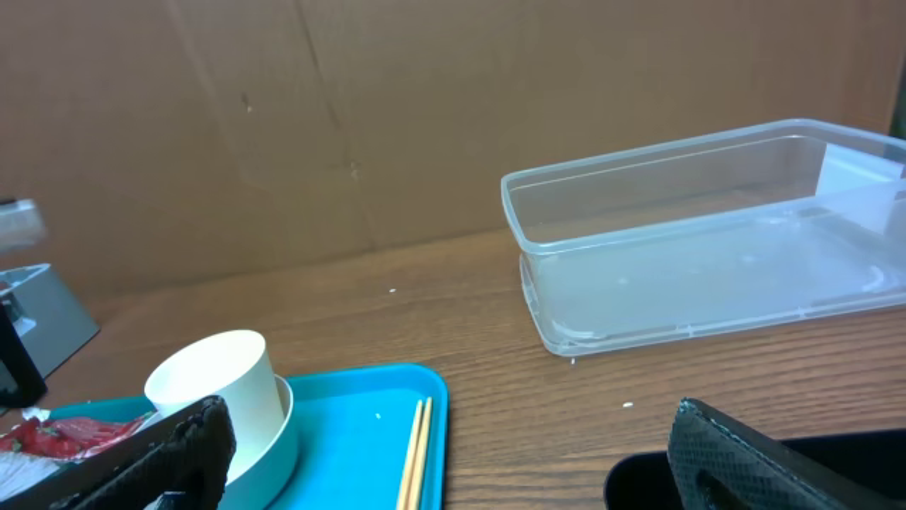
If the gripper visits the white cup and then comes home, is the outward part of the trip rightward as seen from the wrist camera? no
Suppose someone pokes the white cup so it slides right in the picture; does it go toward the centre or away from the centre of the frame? toward the centre
